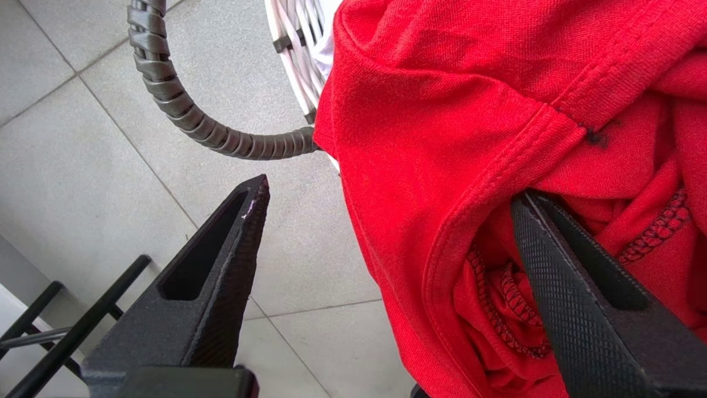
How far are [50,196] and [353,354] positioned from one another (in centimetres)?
75.6

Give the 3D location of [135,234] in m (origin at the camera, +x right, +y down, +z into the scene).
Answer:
(-0.484, 0.078, 0.852)

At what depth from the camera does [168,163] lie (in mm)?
722

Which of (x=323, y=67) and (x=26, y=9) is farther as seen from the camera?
(x=26, y=9)

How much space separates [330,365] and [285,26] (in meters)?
0.887

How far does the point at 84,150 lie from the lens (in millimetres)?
740

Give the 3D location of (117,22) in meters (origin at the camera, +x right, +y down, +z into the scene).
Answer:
(-0.356, -0.267, 0.585)

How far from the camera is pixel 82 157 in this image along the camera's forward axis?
2.469 feet

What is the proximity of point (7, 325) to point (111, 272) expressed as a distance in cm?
42.7

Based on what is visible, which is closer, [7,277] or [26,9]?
[26,9]

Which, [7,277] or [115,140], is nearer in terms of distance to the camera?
[115,140]

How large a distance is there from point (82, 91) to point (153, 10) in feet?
2.192

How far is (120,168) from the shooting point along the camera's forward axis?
752 mm

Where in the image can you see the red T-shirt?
[481, 108]

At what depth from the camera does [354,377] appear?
3.070ft

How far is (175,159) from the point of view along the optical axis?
0.714 meters

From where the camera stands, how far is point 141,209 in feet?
2.625

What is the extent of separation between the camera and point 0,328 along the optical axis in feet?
3.622
